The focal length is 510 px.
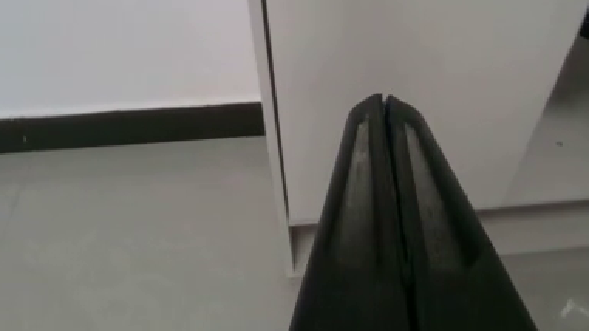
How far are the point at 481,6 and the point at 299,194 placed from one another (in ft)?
0.74

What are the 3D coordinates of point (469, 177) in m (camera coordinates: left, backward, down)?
(-0.160, -0.449, 0.010)

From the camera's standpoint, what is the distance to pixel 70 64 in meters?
0.62

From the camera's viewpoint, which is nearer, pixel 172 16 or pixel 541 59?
pixel 541 59

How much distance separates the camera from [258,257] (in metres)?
0.62

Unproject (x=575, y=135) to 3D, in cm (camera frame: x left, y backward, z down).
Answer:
(-32.6, -55.1, -3.5)

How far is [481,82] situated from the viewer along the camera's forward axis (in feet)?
1.18

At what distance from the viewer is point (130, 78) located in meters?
0.63

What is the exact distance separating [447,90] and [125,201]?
1.495 feet

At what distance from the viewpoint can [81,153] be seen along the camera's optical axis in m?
0.70

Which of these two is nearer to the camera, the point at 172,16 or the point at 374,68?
the point at 374,68

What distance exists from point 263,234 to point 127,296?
16.8 centimetres

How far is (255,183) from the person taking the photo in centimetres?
66.9

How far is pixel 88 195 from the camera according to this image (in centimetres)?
67.2

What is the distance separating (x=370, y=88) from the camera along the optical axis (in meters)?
0.36

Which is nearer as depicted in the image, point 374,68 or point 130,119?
point 374,68

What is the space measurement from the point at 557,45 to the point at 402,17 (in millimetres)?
119

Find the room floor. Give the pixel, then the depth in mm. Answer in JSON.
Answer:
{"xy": [51, 268], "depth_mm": 627}
